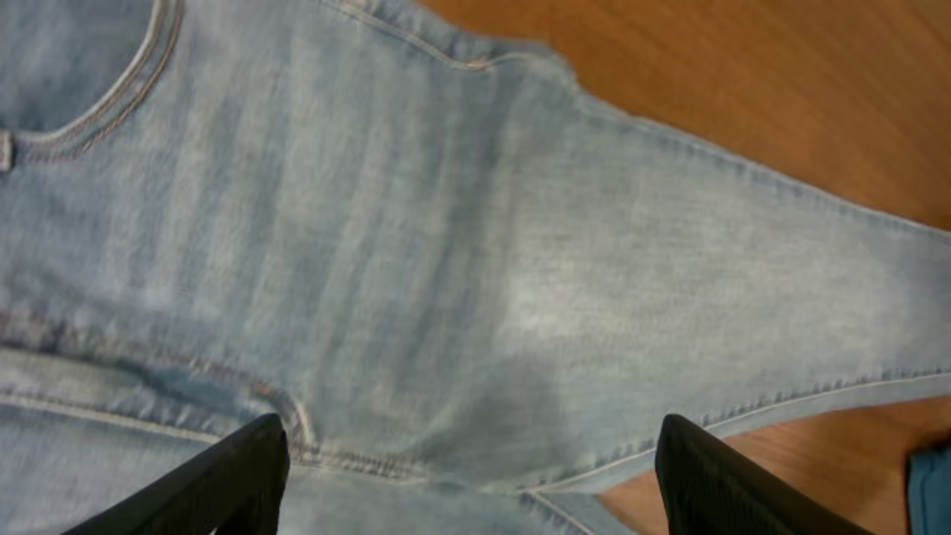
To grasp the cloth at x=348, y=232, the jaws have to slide left.
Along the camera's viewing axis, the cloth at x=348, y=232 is 0.232 meters out.
